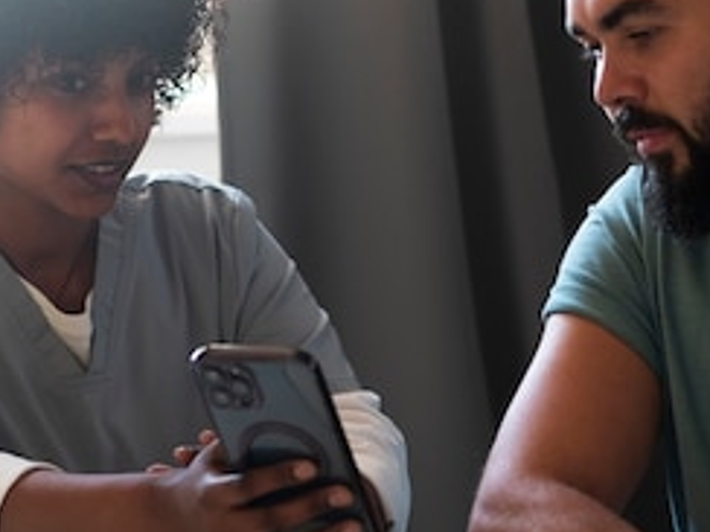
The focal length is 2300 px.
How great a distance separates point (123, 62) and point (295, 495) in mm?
498

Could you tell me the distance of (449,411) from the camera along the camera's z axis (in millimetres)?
2802

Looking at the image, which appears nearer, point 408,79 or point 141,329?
point 141,329

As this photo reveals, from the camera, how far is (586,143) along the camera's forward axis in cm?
285

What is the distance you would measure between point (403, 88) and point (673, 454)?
1.08m

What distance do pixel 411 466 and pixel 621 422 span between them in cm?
115

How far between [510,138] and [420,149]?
124 mm

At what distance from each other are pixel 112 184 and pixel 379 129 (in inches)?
33.9

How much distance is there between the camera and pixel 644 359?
65.8 inches

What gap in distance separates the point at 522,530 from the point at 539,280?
1.31m

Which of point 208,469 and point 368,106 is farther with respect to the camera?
point 368,106

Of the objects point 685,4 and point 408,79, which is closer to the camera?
point 685,4

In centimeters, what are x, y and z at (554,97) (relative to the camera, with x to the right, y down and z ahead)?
(25, -21, 285)

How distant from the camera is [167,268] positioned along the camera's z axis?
198 centimetres

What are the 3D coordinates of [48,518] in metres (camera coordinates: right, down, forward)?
(-0.21, 0.18, 1.62)

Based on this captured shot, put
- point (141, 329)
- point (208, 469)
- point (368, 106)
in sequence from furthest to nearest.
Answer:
point (368, 106) > point (141, 329) > point (208, 469)

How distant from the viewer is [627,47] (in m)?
1.70

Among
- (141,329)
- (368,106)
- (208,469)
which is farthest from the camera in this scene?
(368,106)

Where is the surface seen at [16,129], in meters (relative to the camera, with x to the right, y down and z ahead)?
(-0.28, -0.11, 1.92)

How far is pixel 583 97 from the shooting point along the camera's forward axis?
112 inches

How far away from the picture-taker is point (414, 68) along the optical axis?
8.94 ft

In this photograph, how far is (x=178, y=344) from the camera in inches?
76.7

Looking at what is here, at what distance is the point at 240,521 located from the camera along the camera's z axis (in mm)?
1587
